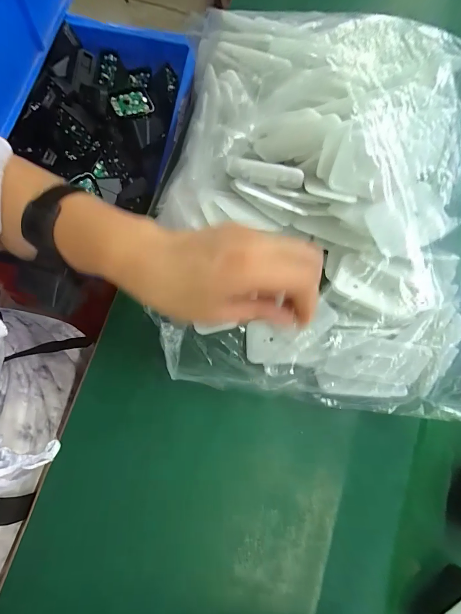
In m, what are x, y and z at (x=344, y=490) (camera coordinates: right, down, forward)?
(0.100, 0.173, 0.293)

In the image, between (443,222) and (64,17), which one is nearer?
(443,222)

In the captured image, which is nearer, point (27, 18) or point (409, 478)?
point (409, 478)

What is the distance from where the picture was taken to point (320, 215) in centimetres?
30.4

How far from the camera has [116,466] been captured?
1.249 feet

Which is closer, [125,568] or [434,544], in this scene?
[434,544]

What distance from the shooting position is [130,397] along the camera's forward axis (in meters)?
0.41

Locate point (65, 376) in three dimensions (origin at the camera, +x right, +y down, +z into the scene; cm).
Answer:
(-19.6, 8.4, 33.8)

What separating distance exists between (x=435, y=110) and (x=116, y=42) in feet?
1.62

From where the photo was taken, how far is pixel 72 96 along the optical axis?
0.51 meters

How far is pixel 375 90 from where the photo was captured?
0.27 m

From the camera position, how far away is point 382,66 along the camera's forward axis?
10.88 inches

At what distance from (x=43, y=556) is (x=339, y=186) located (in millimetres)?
474

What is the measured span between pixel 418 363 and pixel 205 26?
35.4cm

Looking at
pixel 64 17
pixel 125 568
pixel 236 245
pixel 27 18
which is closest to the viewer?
pixel 236 245

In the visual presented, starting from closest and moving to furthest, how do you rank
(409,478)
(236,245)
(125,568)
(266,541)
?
(236,245) → (266,541) → (409,478) → (125,568)

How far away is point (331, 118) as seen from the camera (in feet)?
0.86

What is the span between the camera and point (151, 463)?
0.39m

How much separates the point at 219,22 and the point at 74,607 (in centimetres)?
57.8

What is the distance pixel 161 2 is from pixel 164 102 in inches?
40.45

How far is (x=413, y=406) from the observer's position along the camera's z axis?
27.2 centimetres

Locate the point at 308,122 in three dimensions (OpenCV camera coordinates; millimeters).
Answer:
(53, -134, 267)

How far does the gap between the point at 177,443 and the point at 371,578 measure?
0.24 metres
